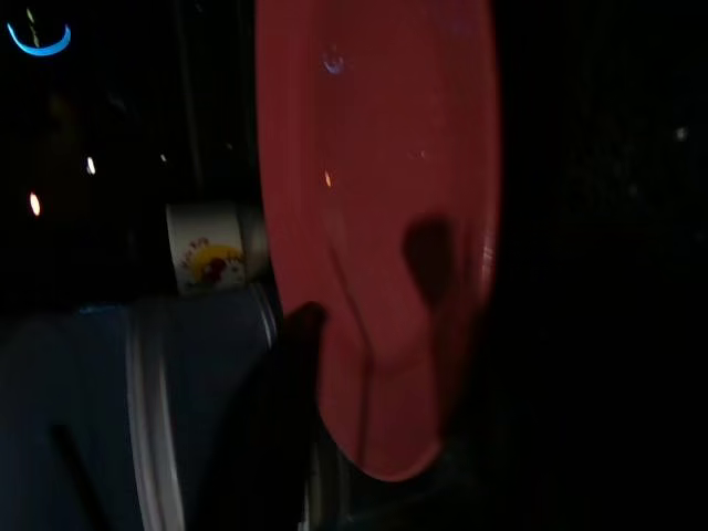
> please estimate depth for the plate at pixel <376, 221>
About 176 mm
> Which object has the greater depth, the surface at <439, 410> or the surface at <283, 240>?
The surface at <283, 240>
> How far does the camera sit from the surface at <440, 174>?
About 126 mm
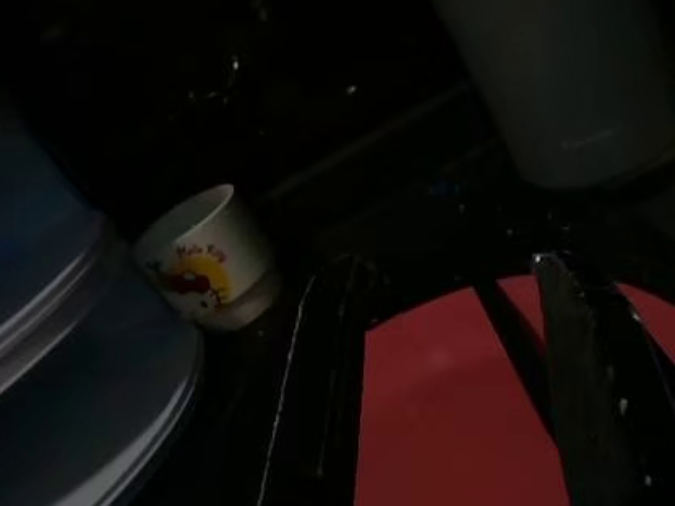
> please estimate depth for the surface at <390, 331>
About 329 mm
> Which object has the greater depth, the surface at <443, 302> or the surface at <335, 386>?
The surface at <443, 302>
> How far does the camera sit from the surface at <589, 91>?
About 350 mm
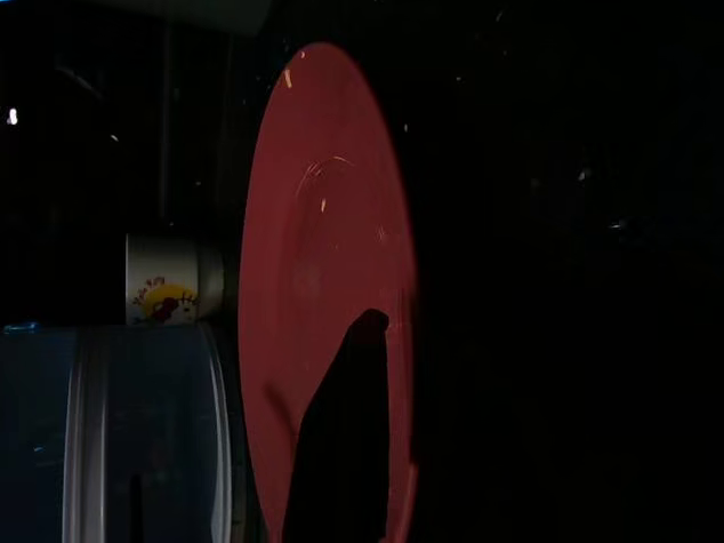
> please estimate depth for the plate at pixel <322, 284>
About 197 mm
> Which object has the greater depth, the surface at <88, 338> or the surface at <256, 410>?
The surface at <88, 338>
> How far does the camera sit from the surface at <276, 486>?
About 226 mm
